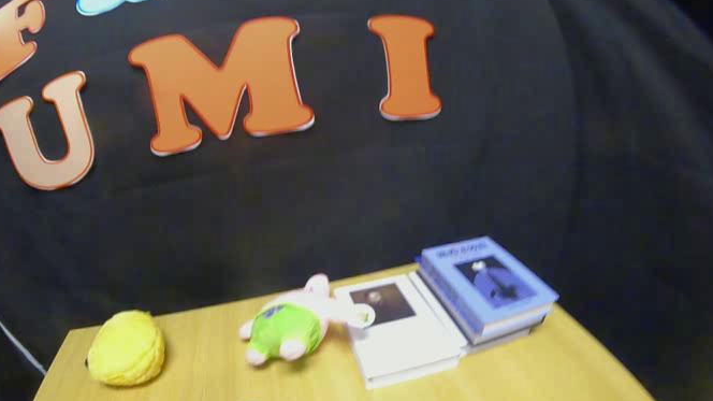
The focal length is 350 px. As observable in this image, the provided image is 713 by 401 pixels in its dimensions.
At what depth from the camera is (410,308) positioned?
0.620 meters

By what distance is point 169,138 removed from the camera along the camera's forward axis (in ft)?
2.221

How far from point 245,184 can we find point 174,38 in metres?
0.423

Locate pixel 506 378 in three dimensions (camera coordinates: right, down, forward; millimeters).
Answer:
(261, 306, 466)

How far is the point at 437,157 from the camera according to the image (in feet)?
2.809

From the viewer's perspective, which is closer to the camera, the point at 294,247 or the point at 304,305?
the point at 304,305

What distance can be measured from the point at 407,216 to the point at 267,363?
52.3 centimetres

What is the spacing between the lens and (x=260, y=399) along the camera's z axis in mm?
446

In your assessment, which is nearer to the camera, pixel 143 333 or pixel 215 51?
pixel 143 333

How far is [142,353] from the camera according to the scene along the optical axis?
45.3 centimetres

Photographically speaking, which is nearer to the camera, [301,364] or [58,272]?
[301,364]

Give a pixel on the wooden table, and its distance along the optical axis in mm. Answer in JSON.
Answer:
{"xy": [515, 400], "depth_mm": 416}

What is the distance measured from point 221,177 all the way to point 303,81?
11.92 inches

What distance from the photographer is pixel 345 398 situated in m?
0.449

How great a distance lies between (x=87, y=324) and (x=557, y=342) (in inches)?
45.56

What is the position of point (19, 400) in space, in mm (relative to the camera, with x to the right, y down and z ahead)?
(-1005, 633, 511)

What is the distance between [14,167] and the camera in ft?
1.845

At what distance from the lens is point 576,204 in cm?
95.6

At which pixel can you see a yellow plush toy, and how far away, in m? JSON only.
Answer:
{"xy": [127, 349], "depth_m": 0.448}
